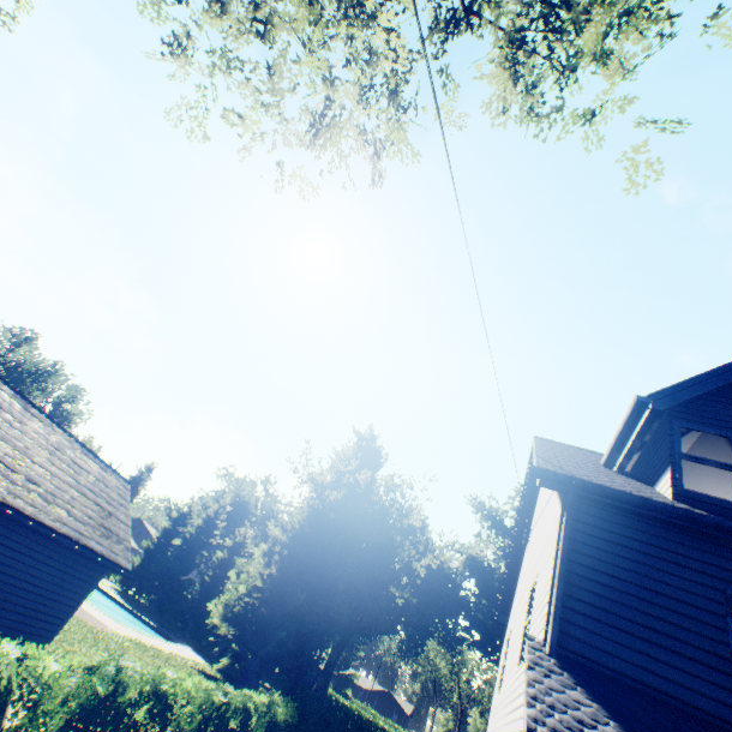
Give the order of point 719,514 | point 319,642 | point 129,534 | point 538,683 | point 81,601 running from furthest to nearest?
point 319,642 → point 129,534 → point 81,601 → point 719,514 → point 538,683

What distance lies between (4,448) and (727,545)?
15.3 meters

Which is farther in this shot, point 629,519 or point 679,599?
point 629,519

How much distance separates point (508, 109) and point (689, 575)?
9016mm

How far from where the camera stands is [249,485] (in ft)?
251

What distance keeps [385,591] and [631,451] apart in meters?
55.8

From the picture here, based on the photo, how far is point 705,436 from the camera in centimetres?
848

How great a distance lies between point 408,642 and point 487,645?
1802cm

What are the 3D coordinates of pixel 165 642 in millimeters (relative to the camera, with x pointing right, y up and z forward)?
(-15524, -21366, 29730)

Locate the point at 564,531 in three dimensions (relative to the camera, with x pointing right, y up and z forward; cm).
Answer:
(312, -260, 609)

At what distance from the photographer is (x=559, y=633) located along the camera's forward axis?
5328 mm

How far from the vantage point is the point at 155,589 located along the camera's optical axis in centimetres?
4401

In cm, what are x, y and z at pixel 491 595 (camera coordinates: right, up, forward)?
(1532, -2813, 4732)

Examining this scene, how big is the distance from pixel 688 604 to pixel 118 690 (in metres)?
12.3

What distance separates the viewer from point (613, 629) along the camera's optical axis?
5265 mm

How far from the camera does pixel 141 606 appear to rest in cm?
4154

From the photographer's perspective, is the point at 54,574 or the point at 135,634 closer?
the point at 54,574

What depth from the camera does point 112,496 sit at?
13.7 metres

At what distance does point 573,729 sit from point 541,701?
1.11 feet

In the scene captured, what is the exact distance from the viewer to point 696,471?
29.6ft

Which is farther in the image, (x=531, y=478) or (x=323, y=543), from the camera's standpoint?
(x=323, y=543)

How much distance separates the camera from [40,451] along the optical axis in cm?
1111

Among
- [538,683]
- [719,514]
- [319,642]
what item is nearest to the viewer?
[538,683]
